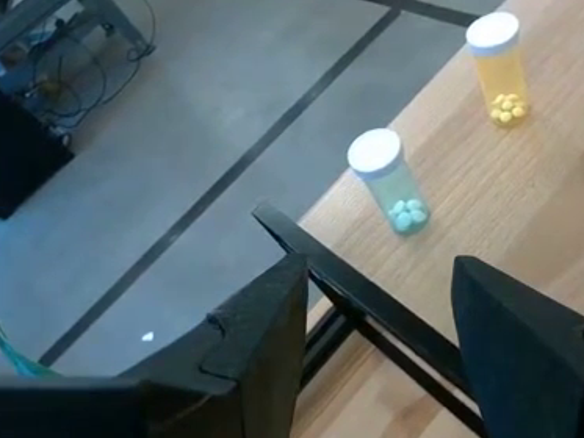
> Jaw opening for the yellow medicine bottle @ (x=493, y=30) in inches? Just the number.
0.9
